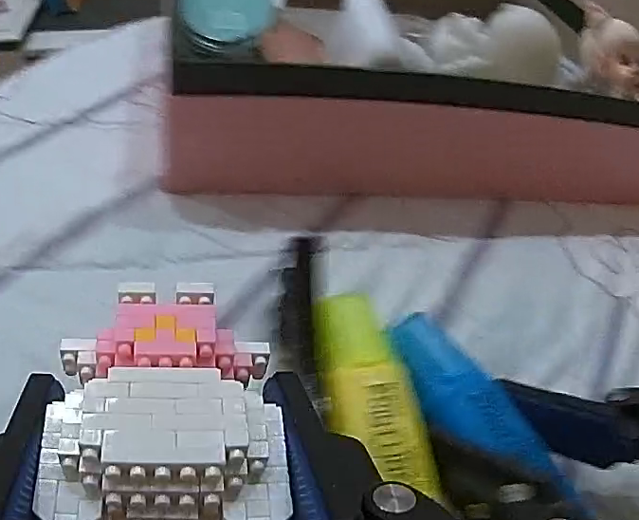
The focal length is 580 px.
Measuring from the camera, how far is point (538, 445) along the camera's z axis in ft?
0.512

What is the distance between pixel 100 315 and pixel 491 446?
12.6 cm

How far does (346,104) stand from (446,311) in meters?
0.085

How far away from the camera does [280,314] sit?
0.638ft

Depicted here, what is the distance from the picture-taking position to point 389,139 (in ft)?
0.771

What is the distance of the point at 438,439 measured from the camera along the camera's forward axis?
155 millimetres

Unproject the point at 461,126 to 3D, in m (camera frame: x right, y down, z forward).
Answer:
(0.061, -0.054, 0.237)

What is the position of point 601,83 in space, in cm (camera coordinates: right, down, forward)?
(16.1, -9.1, 28.5)

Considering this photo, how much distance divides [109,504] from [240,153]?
0.164 metres

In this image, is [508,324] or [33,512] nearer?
[33,512]

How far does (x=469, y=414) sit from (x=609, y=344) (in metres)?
0.092

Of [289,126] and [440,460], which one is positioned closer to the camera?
[440,460]

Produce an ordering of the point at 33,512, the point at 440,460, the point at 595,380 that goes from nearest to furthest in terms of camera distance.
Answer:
the point at 33,512
the point at 440,460
the point at 595,380

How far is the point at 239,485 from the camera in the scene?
0.089 metres

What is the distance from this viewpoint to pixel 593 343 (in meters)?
0.212

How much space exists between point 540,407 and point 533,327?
0.186 ft

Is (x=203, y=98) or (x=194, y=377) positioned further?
(x=203, y=98)

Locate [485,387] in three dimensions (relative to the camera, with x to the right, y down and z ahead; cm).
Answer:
(5.1, 3.7, 16.7)

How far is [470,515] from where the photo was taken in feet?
0.442

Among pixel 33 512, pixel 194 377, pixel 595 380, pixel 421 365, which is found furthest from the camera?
pixel 595 380

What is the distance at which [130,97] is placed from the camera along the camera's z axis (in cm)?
27.7

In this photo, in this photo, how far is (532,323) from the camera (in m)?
0.214

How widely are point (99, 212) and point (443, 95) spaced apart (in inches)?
5.68
